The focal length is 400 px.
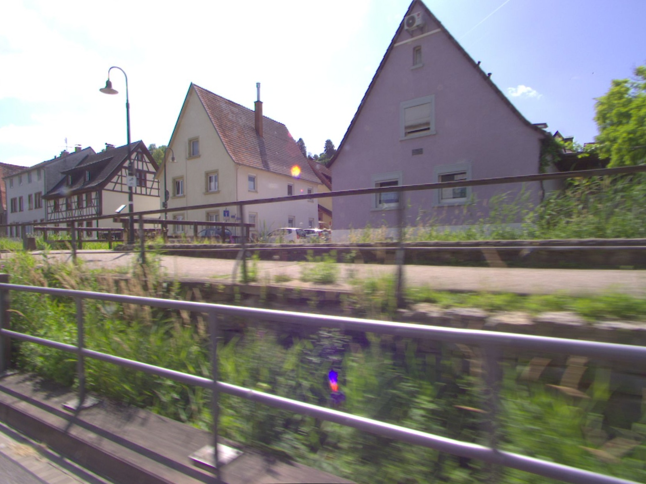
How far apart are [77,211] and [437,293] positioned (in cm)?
4499

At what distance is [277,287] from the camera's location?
4272mm

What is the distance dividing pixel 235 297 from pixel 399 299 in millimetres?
1979

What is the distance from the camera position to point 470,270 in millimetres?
5730

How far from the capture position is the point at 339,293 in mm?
3851

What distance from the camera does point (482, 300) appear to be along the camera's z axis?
3.51m

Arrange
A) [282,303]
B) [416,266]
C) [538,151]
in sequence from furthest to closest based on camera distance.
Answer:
[538,151] → [416,266] → [282,303]

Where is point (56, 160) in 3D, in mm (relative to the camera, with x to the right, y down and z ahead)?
(-30487, -9013, 44506)

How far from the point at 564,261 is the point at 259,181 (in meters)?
25.8

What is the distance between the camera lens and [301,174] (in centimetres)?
3505

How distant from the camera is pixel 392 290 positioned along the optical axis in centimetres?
363

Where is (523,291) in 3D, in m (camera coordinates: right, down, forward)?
(1.81, 0.43, 3.65)

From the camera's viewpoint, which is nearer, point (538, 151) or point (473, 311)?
point (473, 311)

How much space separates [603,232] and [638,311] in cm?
635

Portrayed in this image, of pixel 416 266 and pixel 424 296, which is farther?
pixel 416 266

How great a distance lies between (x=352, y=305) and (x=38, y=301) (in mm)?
4276

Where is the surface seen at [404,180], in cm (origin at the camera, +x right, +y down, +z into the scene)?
(350, -254, 1732)

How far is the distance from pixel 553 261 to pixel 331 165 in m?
14.6

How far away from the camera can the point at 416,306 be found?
12.1 ft

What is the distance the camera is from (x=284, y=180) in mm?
32489

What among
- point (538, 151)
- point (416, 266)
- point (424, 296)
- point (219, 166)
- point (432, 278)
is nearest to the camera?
point (424, 296)

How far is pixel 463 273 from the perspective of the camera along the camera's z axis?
5.36 meters
